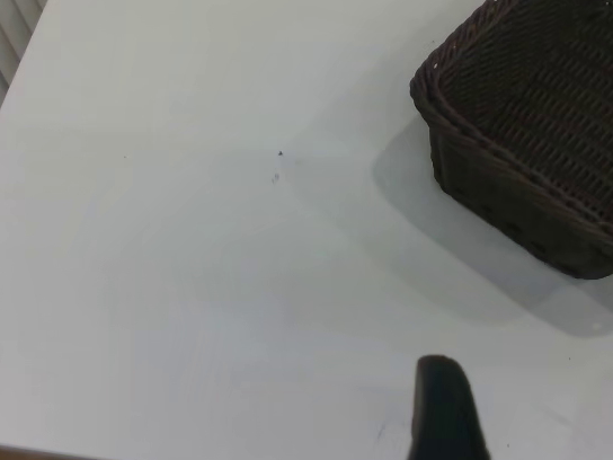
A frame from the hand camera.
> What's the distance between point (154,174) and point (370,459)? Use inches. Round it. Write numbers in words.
Nine inches.
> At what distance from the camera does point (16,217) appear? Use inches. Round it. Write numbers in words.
Eighteen inches.
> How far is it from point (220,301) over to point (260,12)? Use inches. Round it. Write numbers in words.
Ten inches.
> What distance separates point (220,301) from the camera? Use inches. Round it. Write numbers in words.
Seventeen inches.
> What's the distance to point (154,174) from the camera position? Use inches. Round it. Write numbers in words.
Nineteen inches.
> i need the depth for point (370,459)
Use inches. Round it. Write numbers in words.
Fifteen inches.
